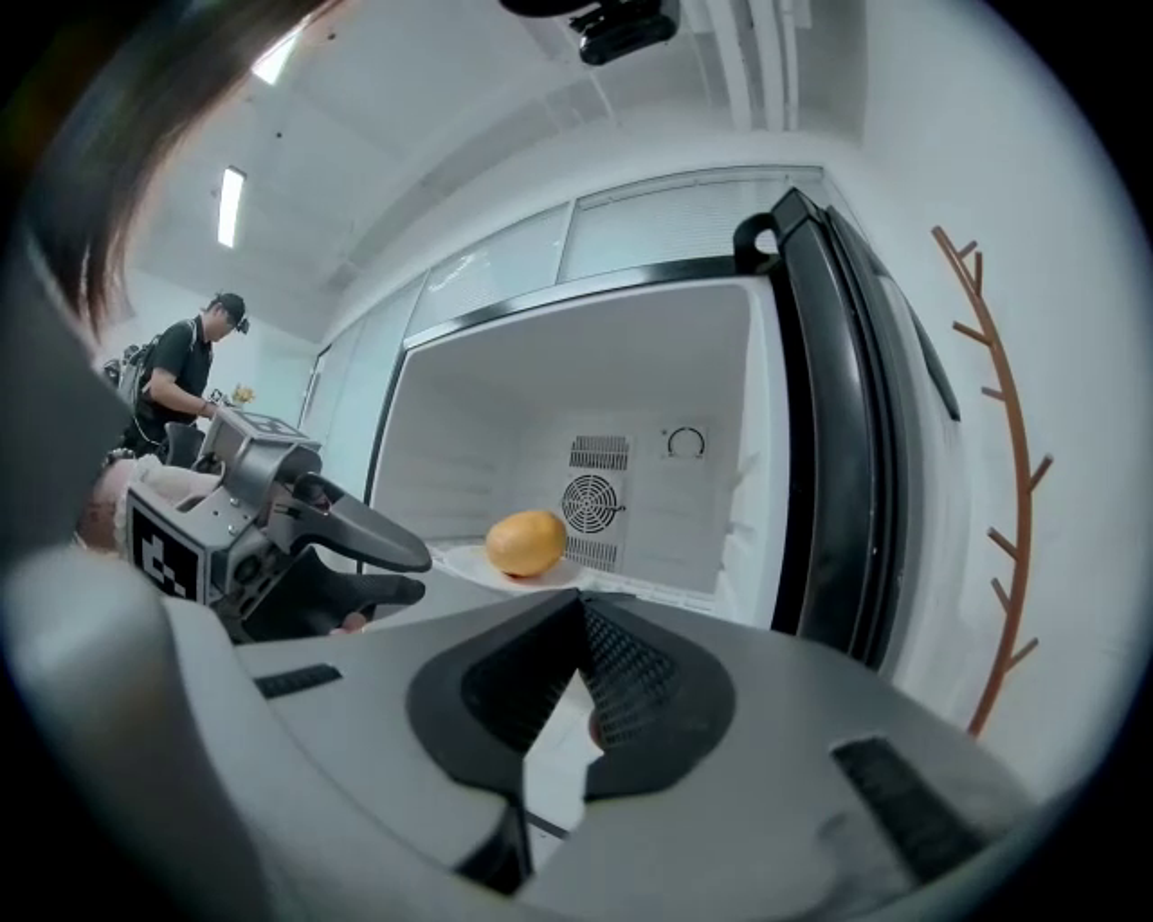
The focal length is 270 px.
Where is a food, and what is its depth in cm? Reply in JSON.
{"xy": [526, 542], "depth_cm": 22.9}
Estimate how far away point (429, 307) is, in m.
1.320
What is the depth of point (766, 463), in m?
0.120
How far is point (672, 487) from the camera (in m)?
0.325
